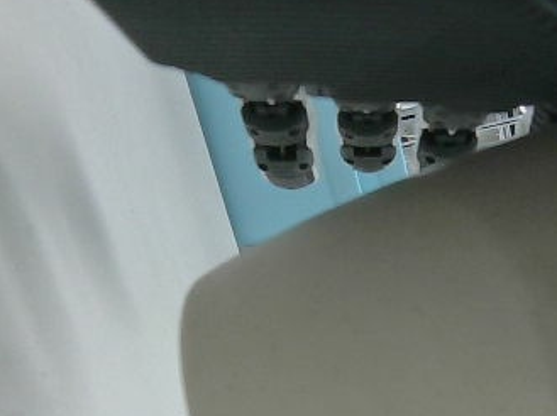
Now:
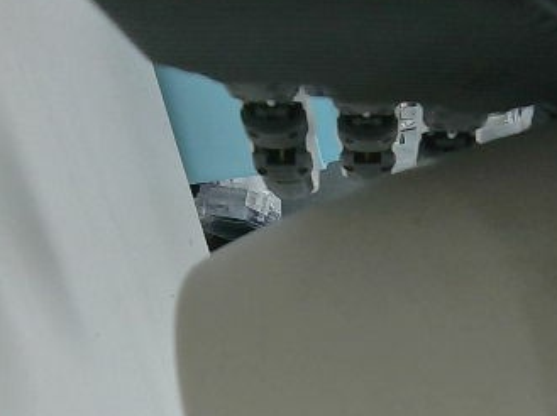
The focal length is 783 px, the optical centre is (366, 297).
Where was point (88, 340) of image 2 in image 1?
out of view
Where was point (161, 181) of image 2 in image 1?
[221, 250]
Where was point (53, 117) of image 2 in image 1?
[137, 208]
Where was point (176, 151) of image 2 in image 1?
[231, 216]
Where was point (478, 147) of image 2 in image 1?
on the gripper
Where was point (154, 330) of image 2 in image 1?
hidden
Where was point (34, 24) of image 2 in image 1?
[118, 119]
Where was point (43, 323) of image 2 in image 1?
out of view
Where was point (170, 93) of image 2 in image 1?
[223, 160]
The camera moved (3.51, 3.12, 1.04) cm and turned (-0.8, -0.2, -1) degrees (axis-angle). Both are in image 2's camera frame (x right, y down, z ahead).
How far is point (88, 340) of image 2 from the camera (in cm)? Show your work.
Same point in image 1: out of view, so can't triangulate
Estimated depth ≈ 32.8 cm
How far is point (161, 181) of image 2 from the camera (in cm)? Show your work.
Same point in image 1: (221, 250)
Lens distortion: small
With the camera's turn undone = (221, 250) rotated by (0.8, 0.2, 1) degrees = (225, 237)
Shift in x = 225 − 161 = 64 px
Pixels from centre = 225 − 366 = -141 px
Depth = (focal length × move right − pixels from centre × move ahead) ÷ shift = (783 × 3.51 − (-141) × 1.04) ÷ 64 = (2748.33 − (-146.64)) ÷ 64 = 2894.97 ÷ 64 = 45.2 cm
